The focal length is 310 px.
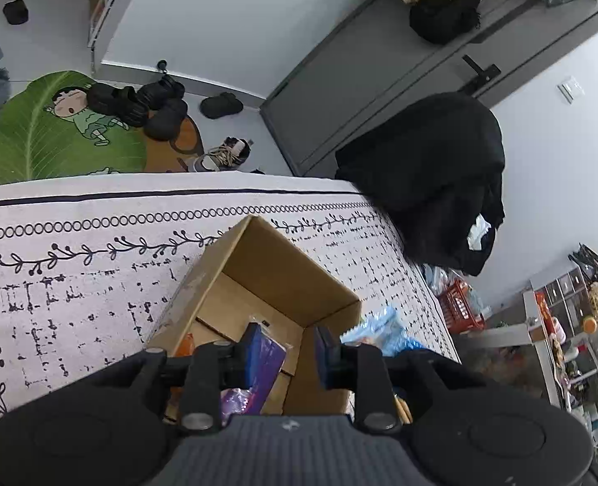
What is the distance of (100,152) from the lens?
0.77 meters

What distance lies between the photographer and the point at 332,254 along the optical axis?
49.4 cm

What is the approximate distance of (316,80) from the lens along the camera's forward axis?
4.391 feet

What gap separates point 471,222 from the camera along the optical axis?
66.2cm

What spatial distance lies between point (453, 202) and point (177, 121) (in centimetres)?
94.1

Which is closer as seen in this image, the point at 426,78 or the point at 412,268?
the point at 412,268

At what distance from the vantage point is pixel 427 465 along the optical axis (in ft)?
0.14

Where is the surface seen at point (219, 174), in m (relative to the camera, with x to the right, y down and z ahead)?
(-0.109, -0.095, 0.412)

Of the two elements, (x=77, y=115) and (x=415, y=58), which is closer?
(x=77, y=115)

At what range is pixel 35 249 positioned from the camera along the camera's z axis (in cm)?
20.3

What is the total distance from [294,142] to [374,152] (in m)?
0.82

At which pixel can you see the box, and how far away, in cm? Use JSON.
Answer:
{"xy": [292, 270], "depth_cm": 31.4}

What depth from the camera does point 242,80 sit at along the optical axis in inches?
52.25

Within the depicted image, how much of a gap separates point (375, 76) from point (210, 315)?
1229 mm

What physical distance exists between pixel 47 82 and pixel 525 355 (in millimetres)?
1854

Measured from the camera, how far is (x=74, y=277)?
0.23m

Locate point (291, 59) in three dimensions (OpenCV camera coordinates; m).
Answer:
(-0.031, -0.890, 1.320)

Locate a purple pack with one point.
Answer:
[265,356]

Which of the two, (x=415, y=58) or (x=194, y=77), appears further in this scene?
(x=194, y=77)
